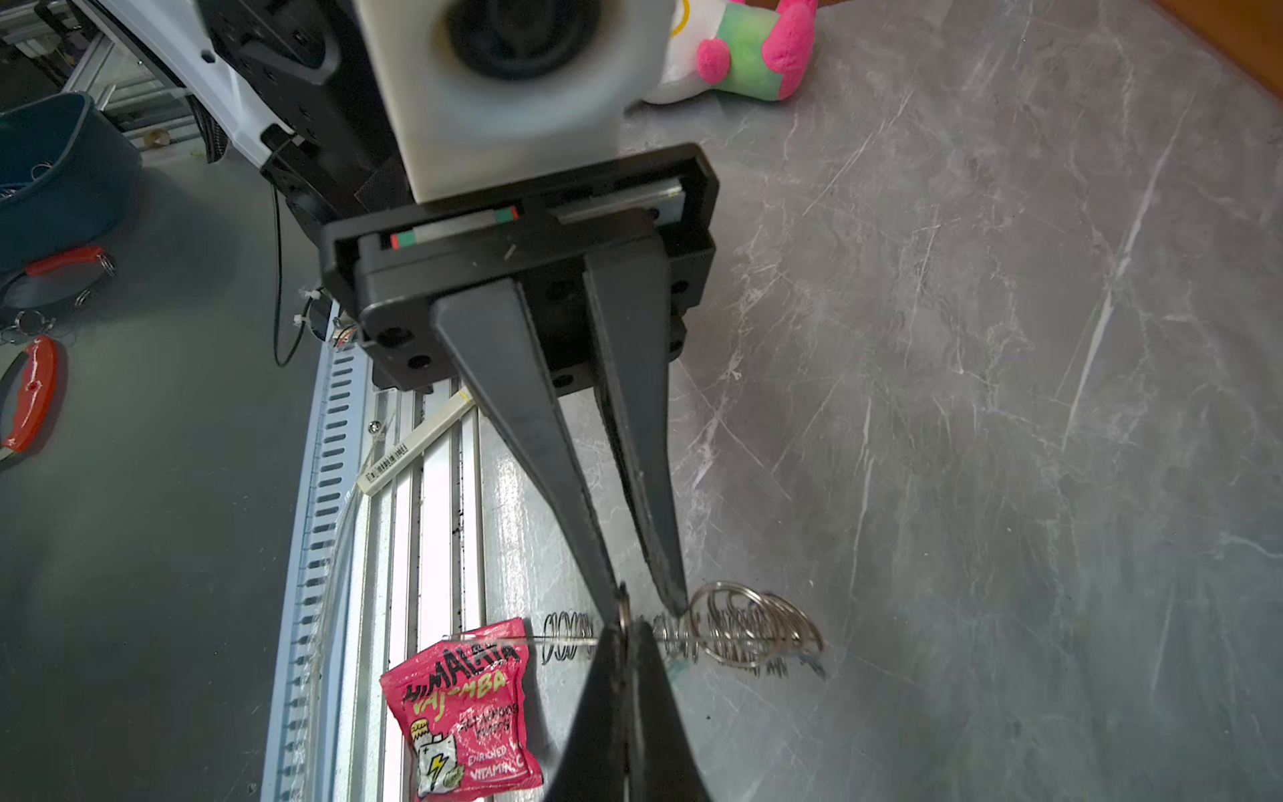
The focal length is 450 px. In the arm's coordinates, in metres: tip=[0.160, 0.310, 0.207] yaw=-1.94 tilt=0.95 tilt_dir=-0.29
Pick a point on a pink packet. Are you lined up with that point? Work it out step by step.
Pink packet: pixel (460, 716)
Where the gripper would land if it went straight down: (662, 647)
Offset right in the picture ≈ -0.111 m
Offset up in the picture ≈ -0.033 m
Picture right, in the arm's axes = (cos(yaw), sin(yaw)) = (cos(-1.94), sin(-1.94)) = (-0.361, -0.933)
Picture up, in the arm's axes = (-sin(yaw), cos(yaw)) = (0.933, -0.361)
Move = offset right · picture right + offset up · picture up = -0.111 · (-0.361, -0.933) + (-0.033) · (0.933, -0.361) = (0.009, 0.115) m
New position = tip + move = (0.160, 0.310) + (0.009, 0.115) = (0.169, 0.425) m
Distance to move = √(0.009² + 0.115²) = 0.115 m
Lined up (within 0.02 m)? 0.115 ≥ 0.02, so no
